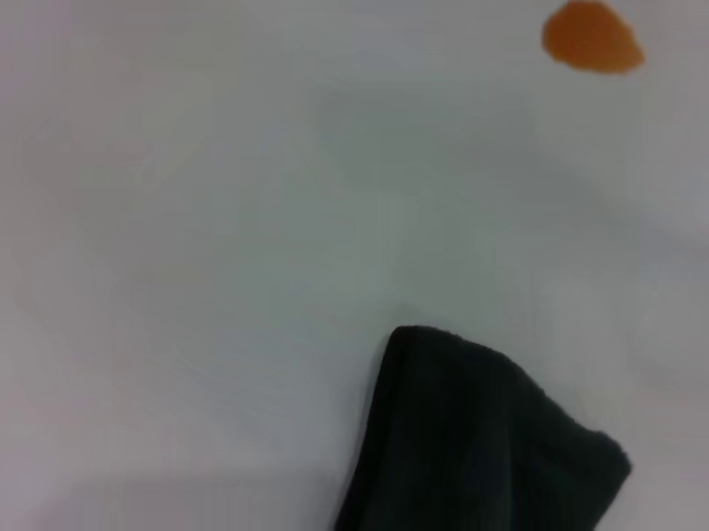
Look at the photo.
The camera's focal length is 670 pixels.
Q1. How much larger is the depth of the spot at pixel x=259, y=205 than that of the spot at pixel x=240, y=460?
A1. 2 inches

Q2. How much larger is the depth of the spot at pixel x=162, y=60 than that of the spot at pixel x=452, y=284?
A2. 2 inches

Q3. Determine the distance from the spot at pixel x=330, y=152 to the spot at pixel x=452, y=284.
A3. 3 inches

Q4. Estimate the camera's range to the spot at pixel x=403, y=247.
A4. 11 inches

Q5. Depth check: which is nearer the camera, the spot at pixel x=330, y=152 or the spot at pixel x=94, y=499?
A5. the spot at pixel x=94, y=499

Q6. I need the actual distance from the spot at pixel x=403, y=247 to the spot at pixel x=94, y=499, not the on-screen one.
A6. 6 inches

